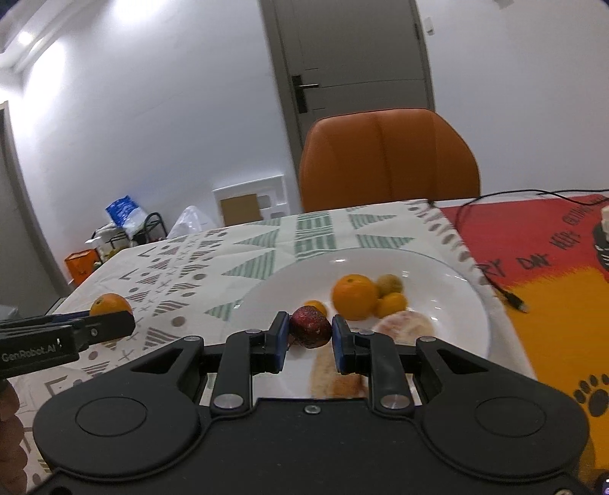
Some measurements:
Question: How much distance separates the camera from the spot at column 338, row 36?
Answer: 126.0 centimetres

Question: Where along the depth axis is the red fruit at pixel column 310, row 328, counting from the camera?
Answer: 12.7 centimetres

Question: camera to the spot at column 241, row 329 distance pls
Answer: 22.6 centimetres

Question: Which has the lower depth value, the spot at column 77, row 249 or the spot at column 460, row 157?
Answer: the spot at column 460, row 157

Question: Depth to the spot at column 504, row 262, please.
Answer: 28.9 centimetres

